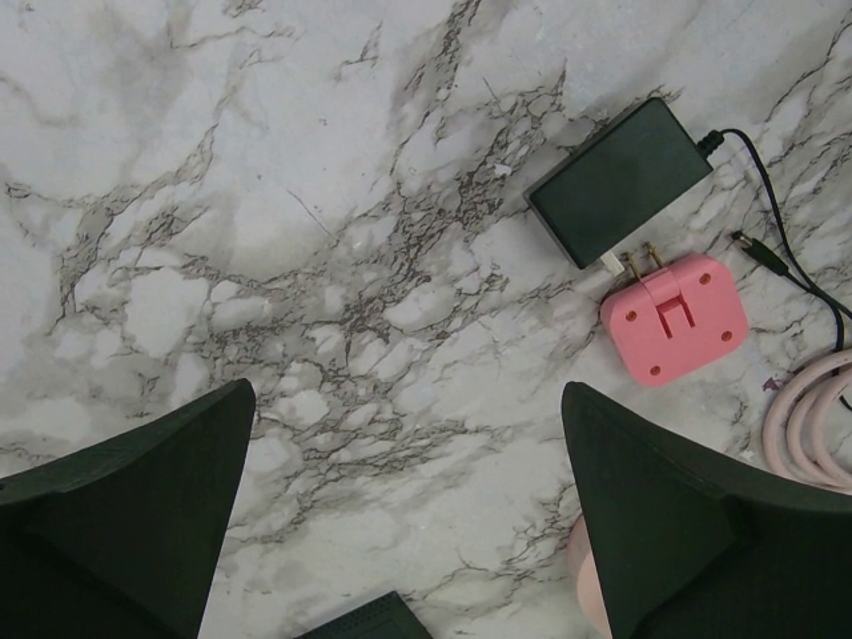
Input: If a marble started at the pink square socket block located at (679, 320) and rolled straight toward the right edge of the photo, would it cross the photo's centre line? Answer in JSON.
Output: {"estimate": "no"}
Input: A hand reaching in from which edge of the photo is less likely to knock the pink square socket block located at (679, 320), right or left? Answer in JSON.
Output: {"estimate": "left"}
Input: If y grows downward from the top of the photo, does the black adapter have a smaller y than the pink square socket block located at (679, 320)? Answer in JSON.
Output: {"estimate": "yes"}
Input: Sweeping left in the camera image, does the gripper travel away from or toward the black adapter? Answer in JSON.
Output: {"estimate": "away from"}
